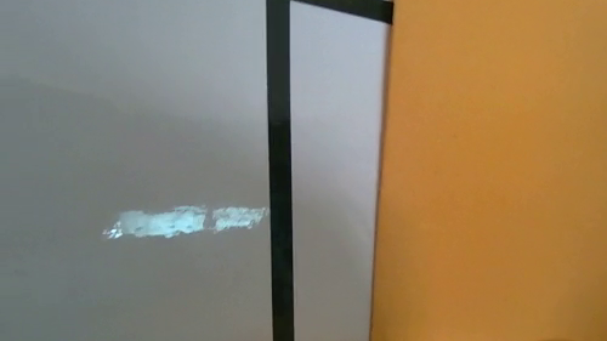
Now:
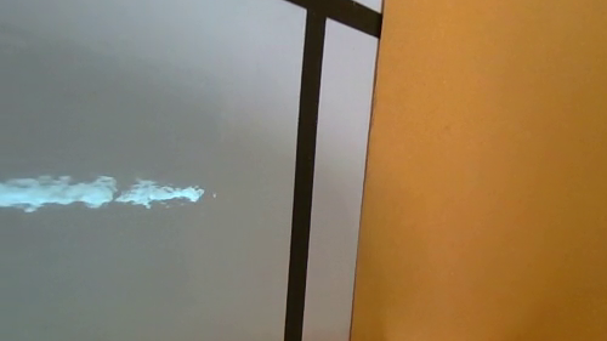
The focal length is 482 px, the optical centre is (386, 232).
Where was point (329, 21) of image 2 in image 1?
[295, 3]
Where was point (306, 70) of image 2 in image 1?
[272, 56]
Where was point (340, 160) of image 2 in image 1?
[325, 146]
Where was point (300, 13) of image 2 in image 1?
out of view
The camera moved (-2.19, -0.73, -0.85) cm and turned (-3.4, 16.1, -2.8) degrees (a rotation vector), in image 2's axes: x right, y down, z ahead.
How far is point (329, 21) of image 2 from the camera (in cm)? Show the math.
Same point in image 1: (295, 3)
Lens distortion: small
Without the rotation = (295, 3) rotated by (3.4, -16.1, 2.8) degrees = (151, -67)
Disparity in x = 151 − 329 = -178 px
Pixels from centre = 151 − 386 = -235 px
Depth = (focal length × move right − pixels from centre × move ahead) ÷ disparity = (482 × (-2.19) − (-235) × (-0.85)) ÷ (-178) = (-1055.58 − 199.75) ÷ (-178) = -1255.33 ÷ (-178) = 7.1 cm
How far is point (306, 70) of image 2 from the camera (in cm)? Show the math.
Same point in image 1: (272, 56)
Lens distortion: small
Without the rotation = (272, 56) rotated by (3.4, -16.1, 2.8) degrees = (120, -10)
Disparity in x = 120 − 306 = -186 px
Pixels from centre = 120 − 386 = -266 px
Depth = (focal length × move right − pixels from centre × move ahead) ÷ disparity = (482 × (-2.19) − (-266) × (-0.85)) ÷ (-186) = (-1055.58 − 226.1) ÷ (-186) = -1281.68 ÷ (-186) = 6.9 cm
